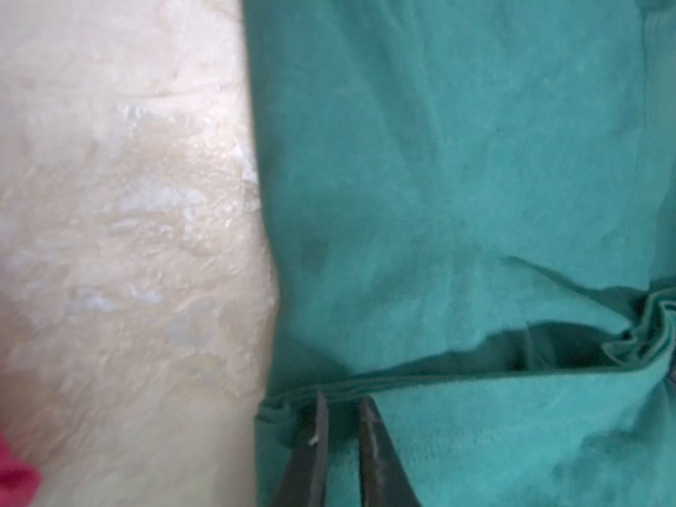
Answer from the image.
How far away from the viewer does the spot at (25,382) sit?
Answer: 3.3 in
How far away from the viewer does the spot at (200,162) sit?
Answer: 3.9 in
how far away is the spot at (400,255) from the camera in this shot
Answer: 4.3 in
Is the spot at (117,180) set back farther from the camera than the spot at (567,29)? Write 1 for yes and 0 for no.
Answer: 0
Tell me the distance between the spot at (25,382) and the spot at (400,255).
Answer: 4.4 in
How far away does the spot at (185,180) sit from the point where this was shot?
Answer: 3.9 in
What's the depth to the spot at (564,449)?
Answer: 4.7 in
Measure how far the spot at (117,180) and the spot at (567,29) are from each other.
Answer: 8.7 in
